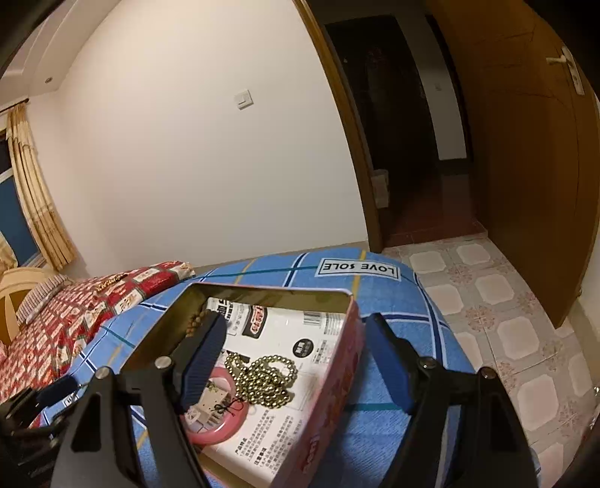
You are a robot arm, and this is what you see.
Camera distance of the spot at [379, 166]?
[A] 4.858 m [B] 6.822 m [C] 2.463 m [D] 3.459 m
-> [C]
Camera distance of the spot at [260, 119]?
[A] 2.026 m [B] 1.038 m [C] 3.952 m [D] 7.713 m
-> [B]
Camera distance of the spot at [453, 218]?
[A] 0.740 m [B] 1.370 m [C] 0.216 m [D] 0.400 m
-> [B]
